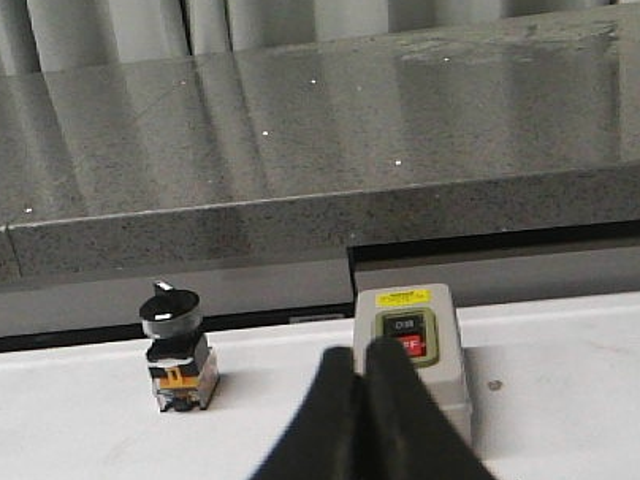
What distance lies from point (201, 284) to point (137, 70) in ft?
1.95

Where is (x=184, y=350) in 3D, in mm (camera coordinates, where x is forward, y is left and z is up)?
(466, 79, -64)

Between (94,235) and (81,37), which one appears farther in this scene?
(81,37)

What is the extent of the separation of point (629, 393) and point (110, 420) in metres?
0.30

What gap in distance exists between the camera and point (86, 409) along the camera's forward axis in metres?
0.50

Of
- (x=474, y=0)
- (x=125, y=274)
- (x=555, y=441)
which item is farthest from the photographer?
(x=474, y=0)

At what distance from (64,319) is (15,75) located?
2.310 feet

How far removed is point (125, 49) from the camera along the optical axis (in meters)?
1.14

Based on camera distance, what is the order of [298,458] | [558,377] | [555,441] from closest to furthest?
[298,458] < [555,441] < [558,377]

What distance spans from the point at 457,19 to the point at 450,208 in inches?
27.49

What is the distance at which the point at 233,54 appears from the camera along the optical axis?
1088 mm

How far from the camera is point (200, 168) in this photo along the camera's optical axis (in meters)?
0.60

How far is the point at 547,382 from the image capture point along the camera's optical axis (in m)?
0.45

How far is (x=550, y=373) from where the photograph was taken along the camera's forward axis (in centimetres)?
45.9

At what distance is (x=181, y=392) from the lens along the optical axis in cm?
47.6

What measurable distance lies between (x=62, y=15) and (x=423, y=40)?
1.735 feet

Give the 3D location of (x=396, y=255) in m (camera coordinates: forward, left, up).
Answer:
(0.538, -0.053, -0.011)

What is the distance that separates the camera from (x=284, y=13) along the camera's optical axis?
1.14 metres

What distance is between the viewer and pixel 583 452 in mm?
397

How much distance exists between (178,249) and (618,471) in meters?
0.30

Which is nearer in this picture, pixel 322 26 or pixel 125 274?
pixel 125 274

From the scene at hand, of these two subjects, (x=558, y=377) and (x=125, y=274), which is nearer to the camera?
(x=558, y=377)

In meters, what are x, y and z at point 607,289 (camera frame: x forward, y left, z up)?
(0.530, -0.197, -0.034)
